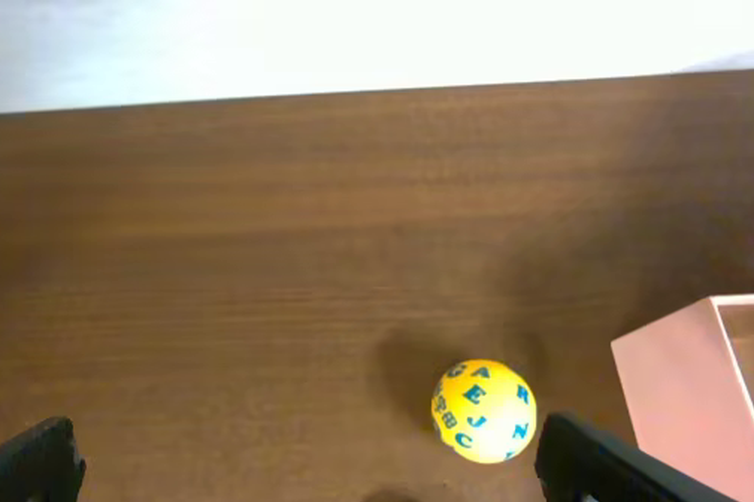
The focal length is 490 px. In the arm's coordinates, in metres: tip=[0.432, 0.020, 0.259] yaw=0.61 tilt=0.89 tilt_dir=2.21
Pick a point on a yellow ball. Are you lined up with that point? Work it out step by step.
Yellow ball: pixel (483, 401)
Going straight down, the gripper lands at: (324, 478)
Offset right in the image ≈ 0.099 m
Offset up in the image ≈ 0.043 m
Image right, in the arm's axes = (cos(yaw), sin(yaw)) = (cos(0.61), sin(0.61)) = (0.820, 0.573)
Image up, in the arm's axes = (-sin(yaw), cos(yaw)) = (-0.573, 0.820)
Move = offset right × image right + offset up × image up = 0.099 × (0.820, 0.573) + 0.043 × (-0.573, 0.820) = (0.057, 0.092) m
New position = tip + move = (0.432, 0.020) + (0.057, 0.092) = (0.489, 0.112) m
Length of the move = √(0.057² + 0.092²) = 0.108 m
Lined up (within 0.02 m)? 0.108 ≥ 0.02, so no
